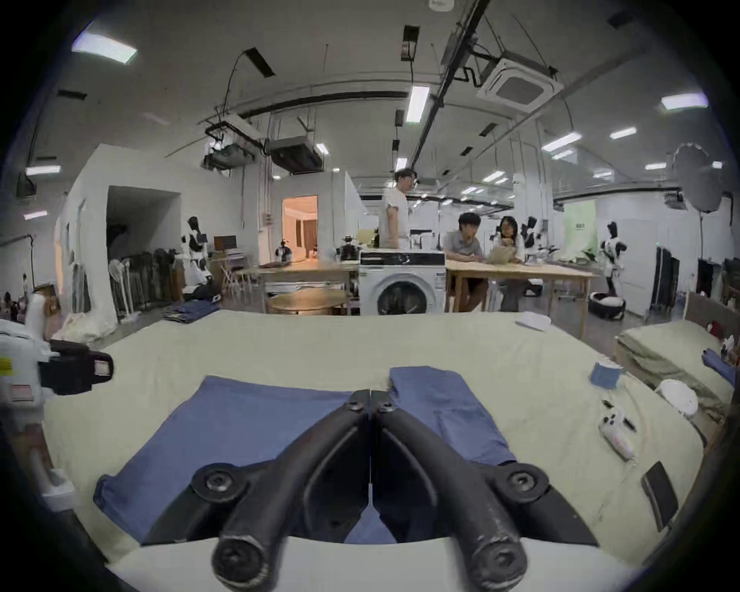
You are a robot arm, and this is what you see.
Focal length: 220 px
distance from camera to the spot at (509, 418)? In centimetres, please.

33.1 centimetres from the camera.

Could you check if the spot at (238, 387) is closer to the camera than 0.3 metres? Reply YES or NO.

NO

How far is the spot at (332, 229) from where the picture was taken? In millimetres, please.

It's 6098 millimetres away.

